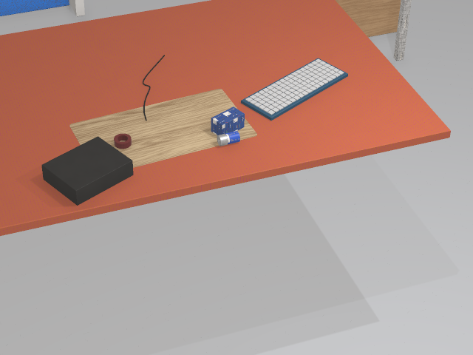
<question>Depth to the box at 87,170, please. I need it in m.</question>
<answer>It's about 2.98 meters away.</answer>
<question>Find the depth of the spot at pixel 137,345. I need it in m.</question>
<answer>About 3.80 meters from the camera.</answer>
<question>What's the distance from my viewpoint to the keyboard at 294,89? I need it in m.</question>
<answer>The keyboard at 294,89 sits about 3.38 meters away.</answer>
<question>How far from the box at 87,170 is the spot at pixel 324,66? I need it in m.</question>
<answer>Close to 0.93 meters.</answer>
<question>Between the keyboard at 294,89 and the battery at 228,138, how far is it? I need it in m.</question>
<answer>About 0.35 meters, straight-line.</answer>
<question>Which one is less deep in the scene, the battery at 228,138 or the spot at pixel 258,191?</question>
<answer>That's the battery at 228,138.</answer>
